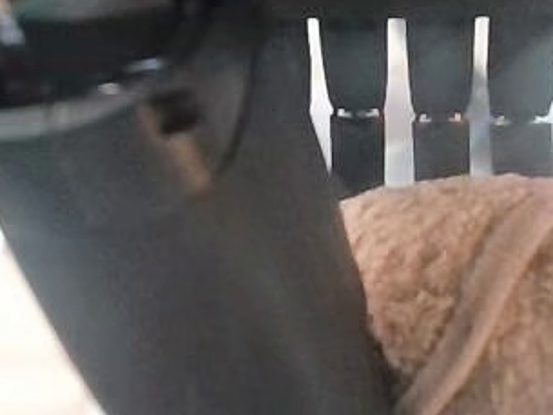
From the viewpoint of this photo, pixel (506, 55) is 10.2 centimetres away.
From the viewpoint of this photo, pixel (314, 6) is 6.1 centimetres away.
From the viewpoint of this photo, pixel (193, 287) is 5.7 centimetres away.
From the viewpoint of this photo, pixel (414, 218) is 8.2 centimetres away.
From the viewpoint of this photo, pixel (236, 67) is 5.3 centimetres away.
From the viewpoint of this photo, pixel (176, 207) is 5.3 centimetres away.
